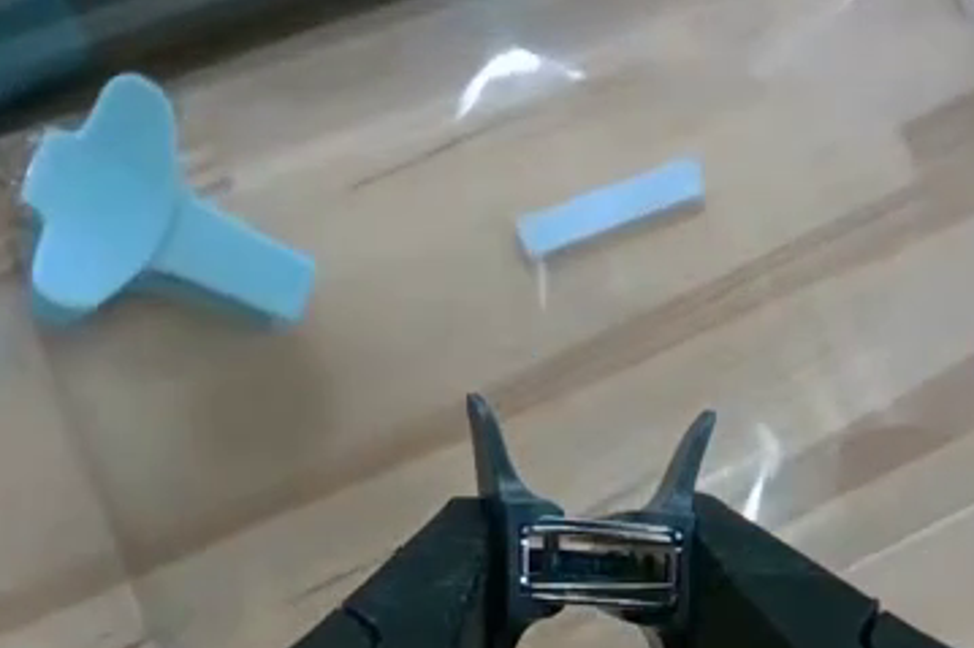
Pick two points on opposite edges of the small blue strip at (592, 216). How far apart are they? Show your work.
Physical size: about 4.6 cm
Endpoints: (524, 249), (701, 166)
Apparent size = sqrt((701 - 524)^2 + (249 - 166)^2) = 195 px
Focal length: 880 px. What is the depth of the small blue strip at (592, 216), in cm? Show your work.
Distance from the camera = focal length * physical size / apparent size = 880 * 4.6 / 195 = 20.8 cm
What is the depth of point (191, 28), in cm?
18.6
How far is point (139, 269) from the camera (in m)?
0.14
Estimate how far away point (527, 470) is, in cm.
18.3
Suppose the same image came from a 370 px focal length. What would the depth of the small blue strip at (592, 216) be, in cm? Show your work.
Distance from the camera = focal length * physical size / apparent size = 370 * 4.6 / 195 = 8.7 cm
